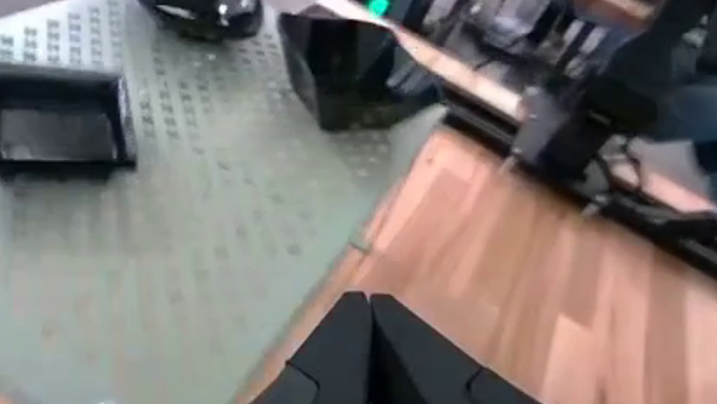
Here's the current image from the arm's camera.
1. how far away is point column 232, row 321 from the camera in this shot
Point column 232, row 321 sits 215 mm from the camera.
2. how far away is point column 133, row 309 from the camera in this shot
Point column 133, row 309 sits 203 mm from the camera.
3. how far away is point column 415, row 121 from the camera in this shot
Point column 415, row 121 sits 374 mm from the camera.
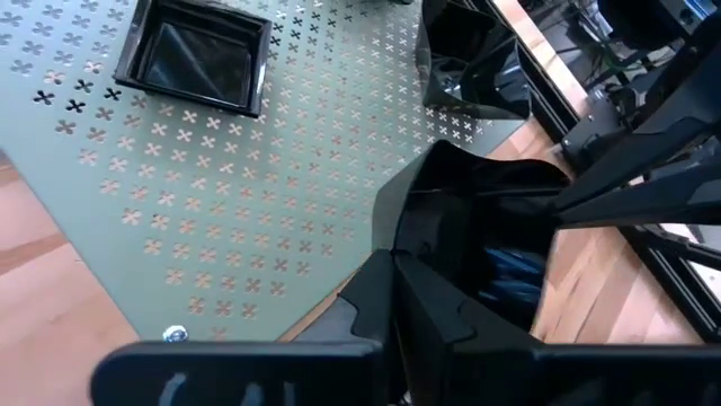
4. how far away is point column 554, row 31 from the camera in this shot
Point column 554, row 31 sits 2045 mm from the camera.
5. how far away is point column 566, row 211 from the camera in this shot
Point column 566, row 211 sits 131 mm from the camera.
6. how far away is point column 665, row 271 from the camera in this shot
Point column 665, row 271 sits 558 mm from the camera.
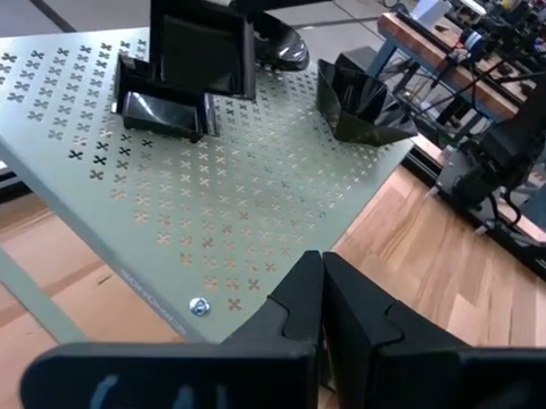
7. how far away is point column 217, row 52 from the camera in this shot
Point column 217, row 52 sits 232 mm from the camera.
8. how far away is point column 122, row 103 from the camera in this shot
Point column 122, row 103 sits 229 mm from the camera.
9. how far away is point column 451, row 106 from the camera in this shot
Point column 451, row 106 sits 2506 mm from the camera.
